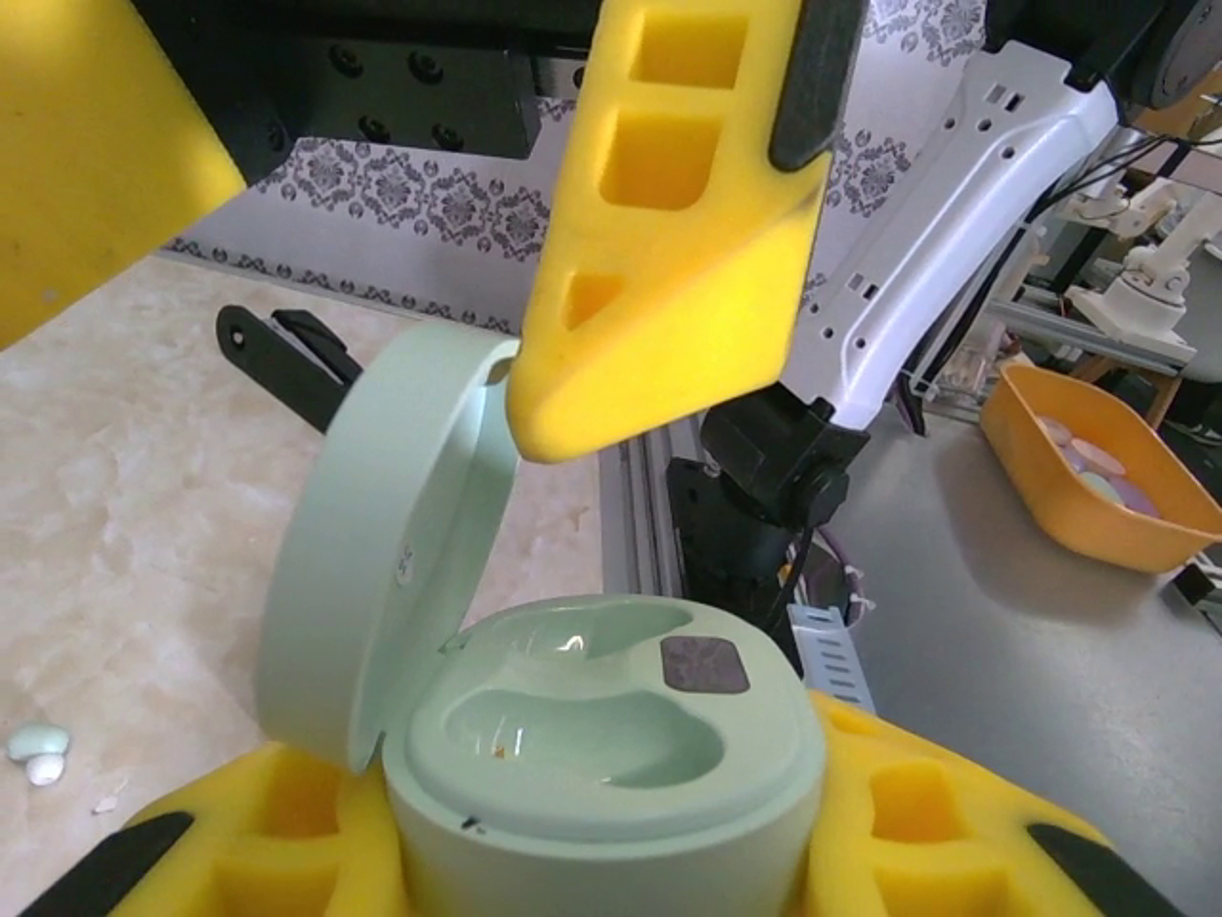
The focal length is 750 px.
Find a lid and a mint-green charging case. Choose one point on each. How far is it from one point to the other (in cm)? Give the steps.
Lid: pixel (373, 554), depth ≈ 6.6 cm
Mint-green charging case: pixel (611, 736), depth ≈ 7.2 cm
Offset in the image plane ≈ 2.8 cm
Depth offset = 7.2 - 6.6 = 0.6 cm
Distance = √(offset in the image plane² + depth offset²) = √(2.8² + 0.6²) = 2.9 cm
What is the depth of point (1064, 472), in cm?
64.7
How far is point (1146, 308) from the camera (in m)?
1.15
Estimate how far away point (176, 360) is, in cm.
52.0
